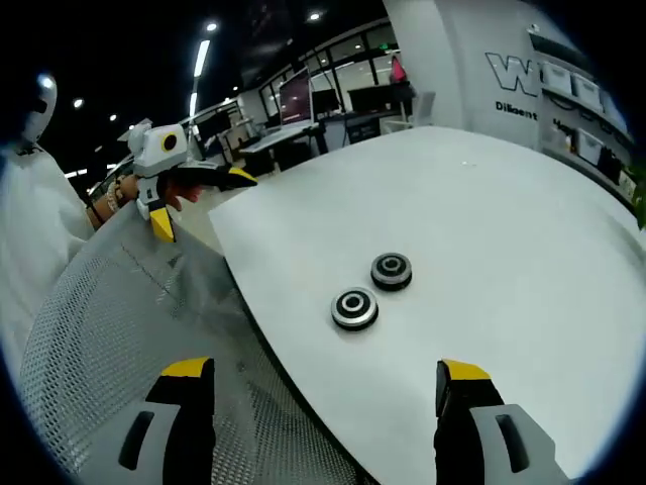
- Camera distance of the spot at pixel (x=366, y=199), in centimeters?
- 38 cm
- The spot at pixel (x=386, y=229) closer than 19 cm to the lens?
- no
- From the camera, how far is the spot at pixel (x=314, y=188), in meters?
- 0.48 m
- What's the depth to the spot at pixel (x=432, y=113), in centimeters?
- 158 cm
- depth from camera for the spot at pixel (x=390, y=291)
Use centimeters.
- 21 cm
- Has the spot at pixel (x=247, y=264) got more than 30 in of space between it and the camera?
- no
